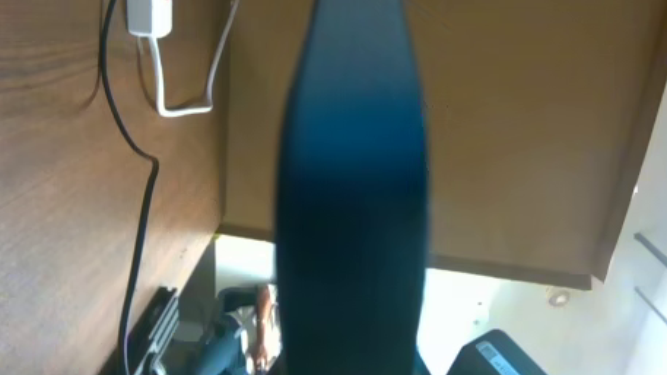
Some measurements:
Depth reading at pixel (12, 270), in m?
Roughly 0.34 meters from the viewpoint.
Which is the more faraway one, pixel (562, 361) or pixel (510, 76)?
Pixel (562, 361), I'd say.
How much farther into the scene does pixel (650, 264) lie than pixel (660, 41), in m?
Estimated 1.77 meters.
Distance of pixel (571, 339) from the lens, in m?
The camera is 2.76 meters from pixel (571, 339).
